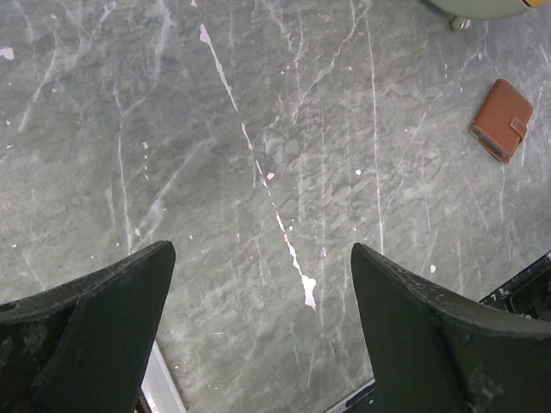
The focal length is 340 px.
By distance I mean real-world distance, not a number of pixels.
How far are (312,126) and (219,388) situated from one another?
0.962 feet

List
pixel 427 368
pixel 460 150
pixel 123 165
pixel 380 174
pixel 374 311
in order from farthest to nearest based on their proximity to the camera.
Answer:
pixel 460 150, pixel 380 174, pixel 123 165, pixel 374 311, pixel 427 368

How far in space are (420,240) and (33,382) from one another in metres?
0.429

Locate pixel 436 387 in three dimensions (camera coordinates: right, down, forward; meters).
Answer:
(0.035, 0.039, 0.072)

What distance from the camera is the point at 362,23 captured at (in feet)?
1.415

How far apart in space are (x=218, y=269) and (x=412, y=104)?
33.2 cm

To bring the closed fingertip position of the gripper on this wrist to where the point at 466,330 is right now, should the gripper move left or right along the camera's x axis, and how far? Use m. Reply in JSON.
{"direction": "right", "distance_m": 0.034}

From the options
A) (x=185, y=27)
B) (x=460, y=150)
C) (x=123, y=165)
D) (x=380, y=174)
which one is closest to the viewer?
(x=123, y=165)

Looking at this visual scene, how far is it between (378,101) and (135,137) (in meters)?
0.293

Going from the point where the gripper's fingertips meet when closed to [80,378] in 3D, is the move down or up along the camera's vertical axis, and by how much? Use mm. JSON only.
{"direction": "down", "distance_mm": 22}

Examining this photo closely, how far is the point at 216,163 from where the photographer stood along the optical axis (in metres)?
0.344

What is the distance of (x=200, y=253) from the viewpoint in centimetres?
32.9

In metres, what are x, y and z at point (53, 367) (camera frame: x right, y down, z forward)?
(-0.047, 0.034, 0.070)

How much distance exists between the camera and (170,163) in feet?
1.077

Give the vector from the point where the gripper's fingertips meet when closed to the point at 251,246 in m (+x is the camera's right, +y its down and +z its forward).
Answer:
(-0.025, 0.020, 0.199)

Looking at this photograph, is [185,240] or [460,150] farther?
[460,150]

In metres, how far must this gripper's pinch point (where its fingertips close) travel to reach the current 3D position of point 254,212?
0.205

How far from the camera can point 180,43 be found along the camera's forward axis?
0.344 metres

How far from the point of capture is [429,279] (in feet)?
1.394

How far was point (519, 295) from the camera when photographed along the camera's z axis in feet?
1.533

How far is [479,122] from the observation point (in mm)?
469

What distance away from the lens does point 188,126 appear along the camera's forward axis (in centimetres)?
33.9

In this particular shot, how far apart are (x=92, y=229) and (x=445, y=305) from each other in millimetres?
299

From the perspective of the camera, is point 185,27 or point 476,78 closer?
point 185,27

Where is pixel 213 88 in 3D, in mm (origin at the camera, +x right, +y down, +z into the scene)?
(-64, -126, 352)

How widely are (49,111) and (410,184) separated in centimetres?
40.0

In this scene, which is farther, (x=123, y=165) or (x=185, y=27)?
(x=185, y=27)
